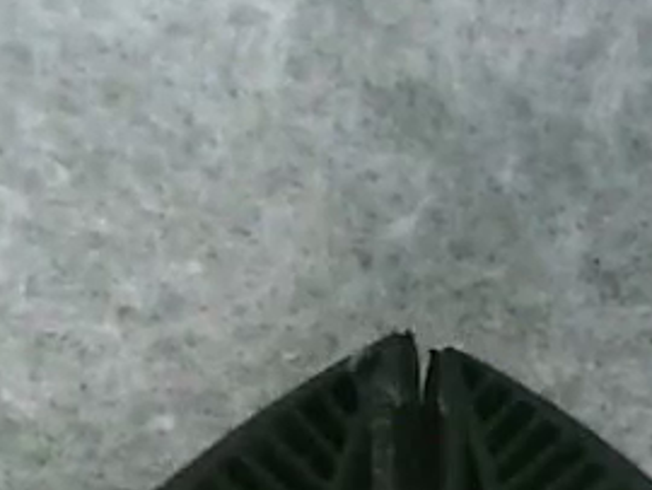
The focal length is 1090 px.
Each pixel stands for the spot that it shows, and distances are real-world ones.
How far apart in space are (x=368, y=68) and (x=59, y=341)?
4.8 centimetres

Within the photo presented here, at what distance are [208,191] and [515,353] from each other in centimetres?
4.0

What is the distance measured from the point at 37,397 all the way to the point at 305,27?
0.054 m

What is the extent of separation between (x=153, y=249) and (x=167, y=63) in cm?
2.1

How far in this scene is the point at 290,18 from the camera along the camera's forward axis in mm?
115

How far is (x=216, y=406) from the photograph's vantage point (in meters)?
0.133

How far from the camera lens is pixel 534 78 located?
4.53 inches

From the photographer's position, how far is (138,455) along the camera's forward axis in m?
0.136

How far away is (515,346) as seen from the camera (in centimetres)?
12.8

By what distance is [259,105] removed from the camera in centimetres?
11.8

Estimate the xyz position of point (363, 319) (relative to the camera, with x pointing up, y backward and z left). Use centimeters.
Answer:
(-0.9, -12.7, -0.4)

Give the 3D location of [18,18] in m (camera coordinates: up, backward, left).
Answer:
(0.023, -0.117, 0.031)

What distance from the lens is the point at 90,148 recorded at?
0.122 metres

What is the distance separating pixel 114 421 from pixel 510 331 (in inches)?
1.88

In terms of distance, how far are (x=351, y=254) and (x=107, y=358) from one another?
31 mm

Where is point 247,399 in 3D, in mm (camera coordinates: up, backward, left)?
(-18, -132, 9)

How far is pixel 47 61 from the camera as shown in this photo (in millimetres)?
119

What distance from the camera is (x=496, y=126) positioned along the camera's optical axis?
117mm
